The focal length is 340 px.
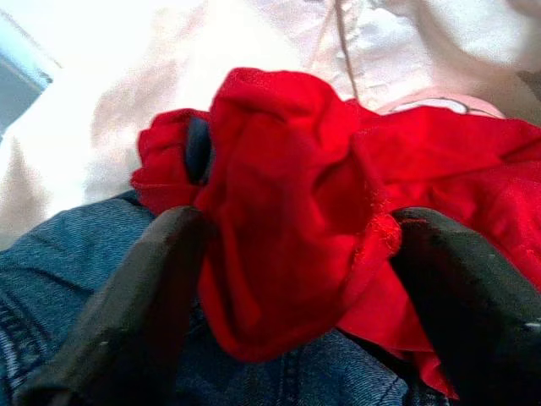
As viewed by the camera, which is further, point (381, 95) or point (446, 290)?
point (381, 95)

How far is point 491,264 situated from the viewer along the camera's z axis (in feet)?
0.216

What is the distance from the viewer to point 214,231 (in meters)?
0.110

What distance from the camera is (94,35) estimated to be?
5.97 inches

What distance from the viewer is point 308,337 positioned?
0.277 ft

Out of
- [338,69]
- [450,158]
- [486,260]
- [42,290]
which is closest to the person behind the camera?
[486,260]

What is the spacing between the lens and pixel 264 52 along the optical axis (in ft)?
0.629

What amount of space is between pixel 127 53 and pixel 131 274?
0.425 ft

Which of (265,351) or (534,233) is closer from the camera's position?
(265,351)

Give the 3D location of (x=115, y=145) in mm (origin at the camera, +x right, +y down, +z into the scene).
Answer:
(-73, -25, 164)

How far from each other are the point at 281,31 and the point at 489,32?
5.50 inches

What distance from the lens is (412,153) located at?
0.170 meters

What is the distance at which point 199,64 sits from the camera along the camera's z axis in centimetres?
18.0

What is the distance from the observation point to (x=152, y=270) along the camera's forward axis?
67 millimetres

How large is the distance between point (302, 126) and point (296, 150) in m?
0.012

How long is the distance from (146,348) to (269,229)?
1.84 inches

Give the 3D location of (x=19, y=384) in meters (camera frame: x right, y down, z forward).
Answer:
(-0.074, 0.056, 0.103)

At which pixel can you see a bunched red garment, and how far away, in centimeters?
(280,194), 10.0 centimeters
